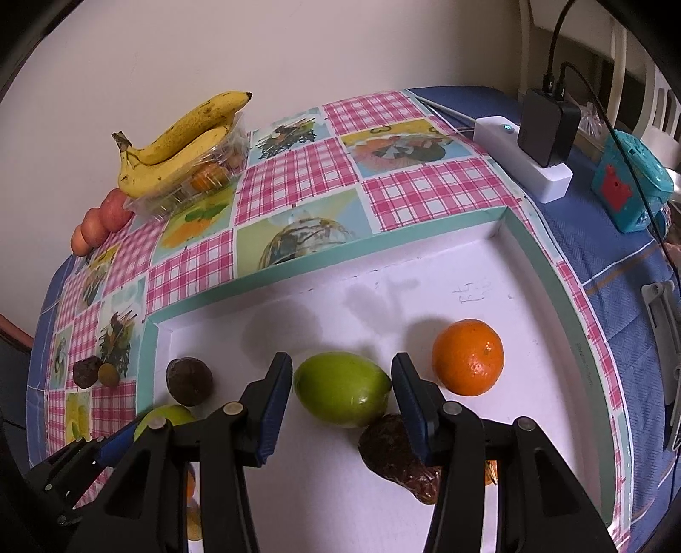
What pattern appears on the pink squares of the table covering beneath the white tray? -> A pink and white checked pattern
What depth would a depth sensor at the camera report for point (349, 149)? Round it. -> ~26 centimeters.
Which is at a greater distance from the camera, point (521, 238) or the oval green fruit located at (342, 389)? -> Point (521, 238).
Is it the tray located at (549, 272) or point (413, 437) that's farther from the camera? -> The tray located at (549, 272).
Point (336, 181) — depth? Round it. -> ~22 centimeters.
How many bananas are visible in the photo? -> Two
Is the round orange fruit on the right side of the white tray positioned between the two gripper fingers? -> No, it is not.
